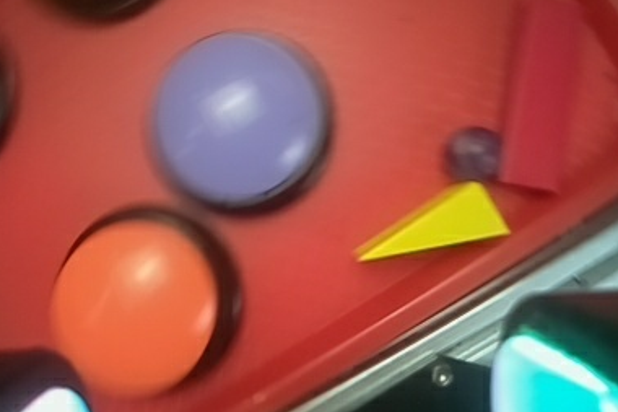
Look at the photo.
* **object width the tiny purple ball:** 1 in
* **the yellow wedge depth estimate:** 9 in
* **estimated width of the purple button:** 3 in
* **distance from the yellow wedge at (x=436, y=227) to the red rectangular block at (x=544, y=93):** 3 in
